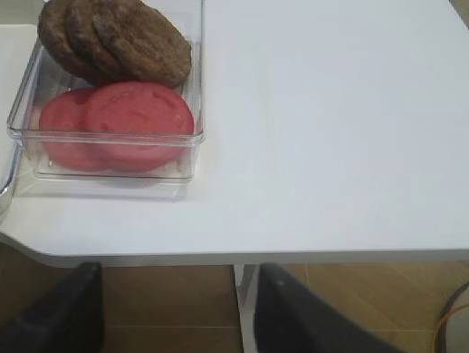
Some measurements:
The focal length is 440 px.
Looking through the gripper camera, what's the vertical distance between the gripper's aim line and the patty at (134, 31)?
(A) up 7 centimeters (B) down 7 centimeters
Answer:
A
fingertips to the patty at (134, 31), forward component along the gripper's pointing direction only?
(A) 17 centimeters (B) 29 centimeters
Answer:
B
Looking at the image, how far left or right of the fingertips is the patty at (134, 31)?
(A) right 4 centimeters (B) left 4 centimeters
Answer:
B
